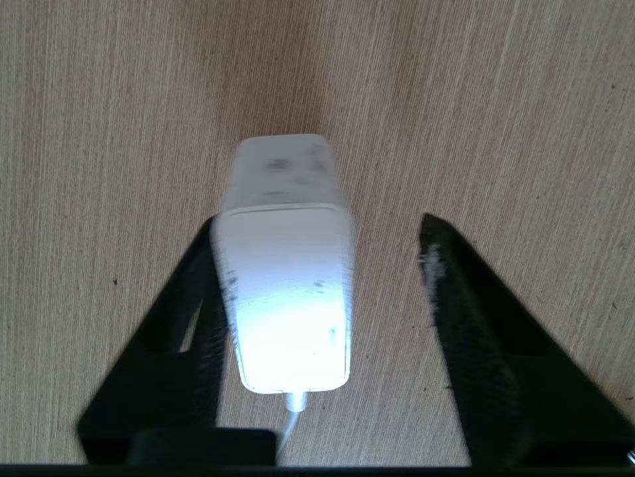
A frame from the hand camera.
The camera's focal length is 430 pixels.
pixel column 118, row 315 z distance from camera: 6.5in.
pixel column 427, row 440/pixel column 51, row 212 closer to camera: Pixel column 51, row 212.
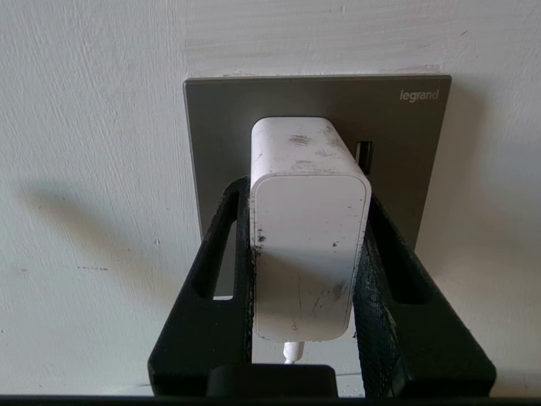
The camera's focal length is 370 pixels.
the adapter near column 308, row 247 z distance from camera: 3.9in.
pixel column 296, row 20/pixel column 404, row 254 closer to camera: Pixel column 404, row 254.
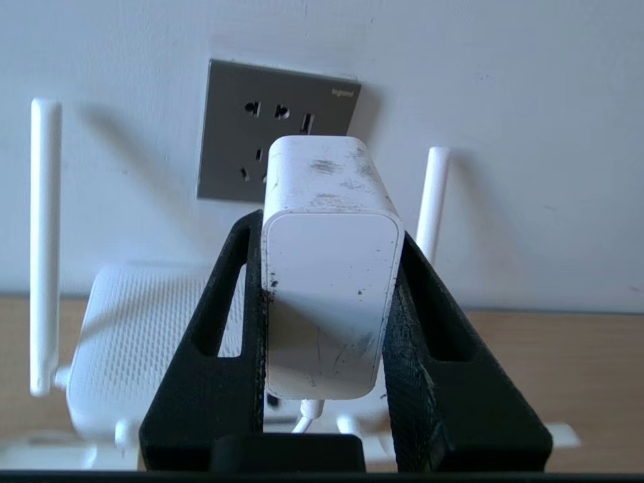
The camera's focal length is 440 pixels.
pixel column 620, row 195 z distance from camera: 15.6in.
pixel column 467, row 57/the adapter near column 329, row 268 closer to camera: The adapter near column 329, row 268.
